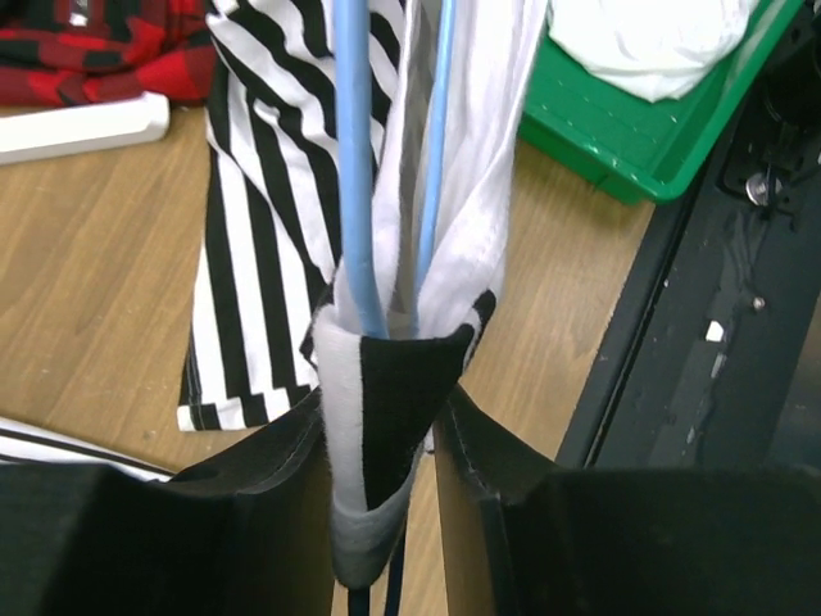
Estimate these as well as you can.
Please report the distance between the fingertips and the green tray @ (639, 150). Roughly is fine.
38cm.
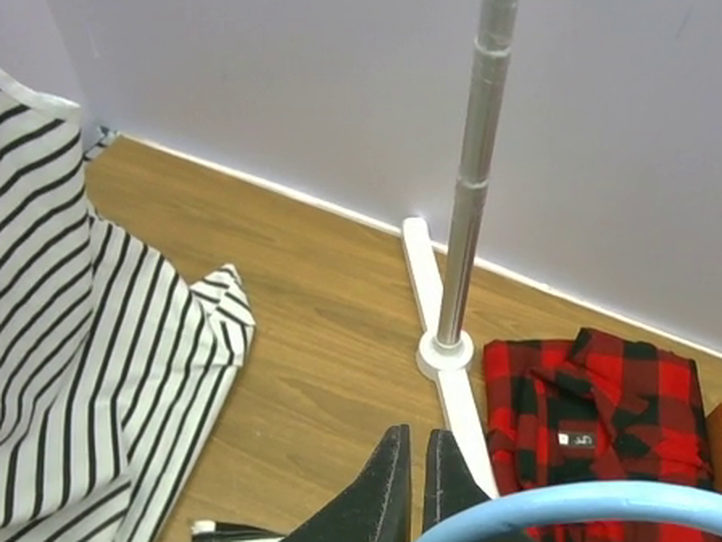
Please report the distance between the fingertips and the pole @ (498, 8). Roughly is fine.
30cm.
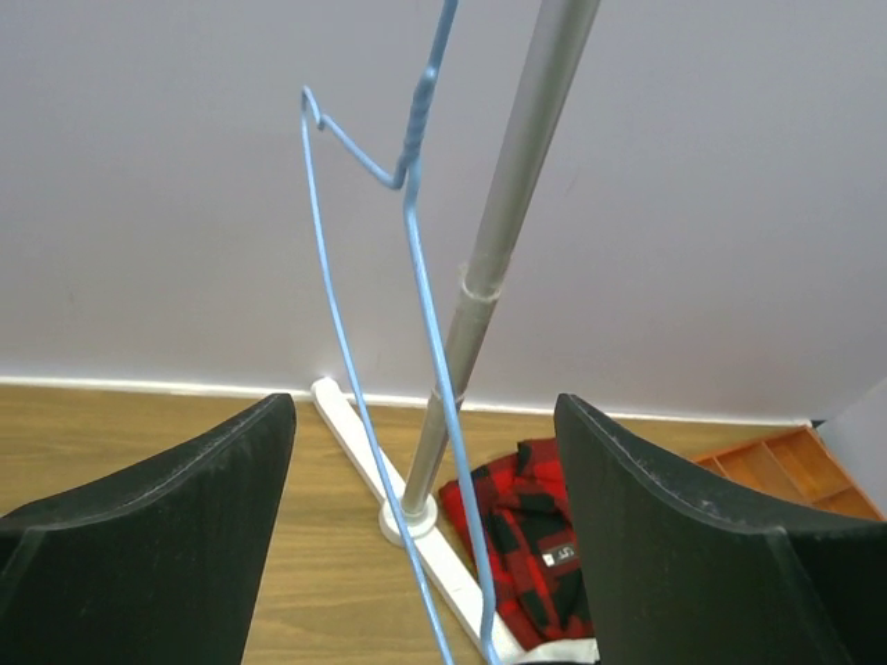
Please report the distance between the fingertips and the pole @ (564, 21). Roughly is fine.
14cm.
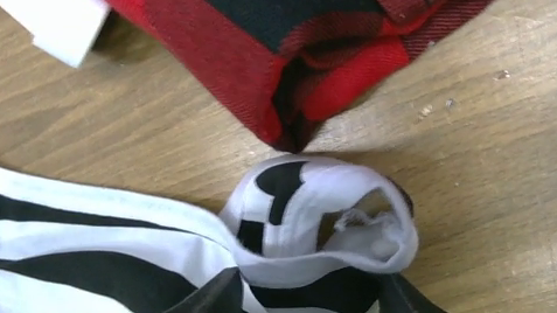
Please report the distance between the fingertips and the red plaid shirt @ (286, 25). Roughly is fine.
8cm.
